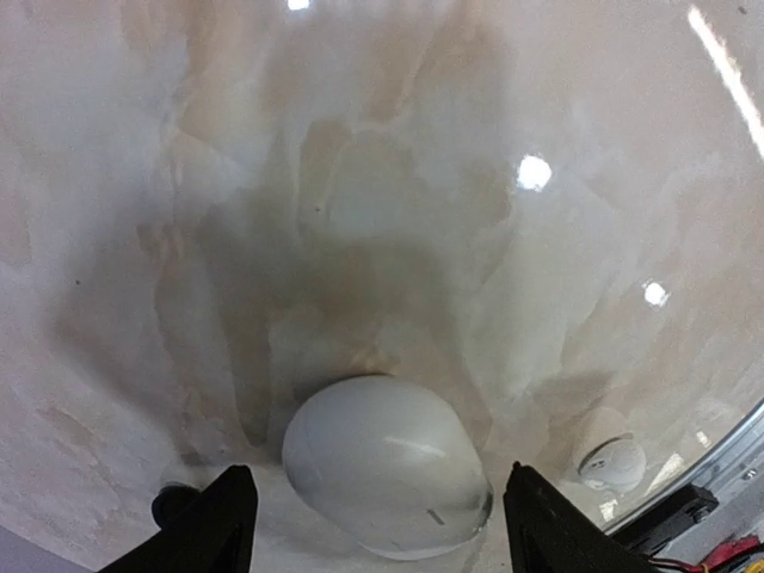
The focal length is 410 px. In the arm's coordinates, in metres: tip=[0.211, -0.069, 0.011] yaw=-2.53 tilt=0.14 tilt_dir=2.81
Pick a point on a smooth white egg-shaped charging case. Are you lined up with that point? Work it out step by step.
Smooth white egg-shaped charging case: pixel (384, 480)
Spot straight below the gripper: (380, 492)
Offset right in the image ≈ 0.001 m
Offset up in the image ≈ 0.022 m
Image right, in the arm's axes = (cos(yaw), sin(yaw)) = (cos(-2.53), sin(-2.53)) = (-0.819, -0.574)
Image up, in the arm's axes = (-sin(yaw), cos(yaw)) = (0.574, -0.819)
Move = offset right × image right + offset up × image up = 0.001 × (-0.819, -0.574) + 0.022 × (0.574, -0.819) = (0.012, -0.019) m
Target = tip + move = (0.211, -0.069) + (0.012, -0.019) = (0.223, -0.088) m
Distance to move = √(0.012² + (-0.019)²) = 0.022 m
Lined up (within 0.02 m)? 0.022 ≥ 0.02, so no
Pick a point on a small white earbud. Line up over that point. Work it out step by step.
Small white earbud: pixel (612, 463)
Spot straight below the gripper: (380, 492)
Offset right in the image ≈ 0.079 m
Offset up in the image ≈ -0.016 m, ignoring height (the point only appears above the landing spot because of the viewpoint)
Image right, in the arm's axes = (cos(yaw), sin(yaw)) = (cos(-2.53), sin(-2.53)) = (-0.819, -0.574)
Image up, in the arm's axes = (-sin(yaw), cos(yaw)) = (0.574, -0.819)
Move = offset right × image right + offset up × image up = 0.079 × (-0.819, -0.574) + (-0.016) × (0.574, -0.819) = (-0.074, -0.032) m
Target = tip + move = (0.211, -0.069) + (-0.074, -0.032) = (0.137, -0.101) m
Distance to move = √((-0.074)² + (-0.032)²) = 0.081 m
Lined up already (within 0.02 m)? 0.081 ≥ 0.02, so no
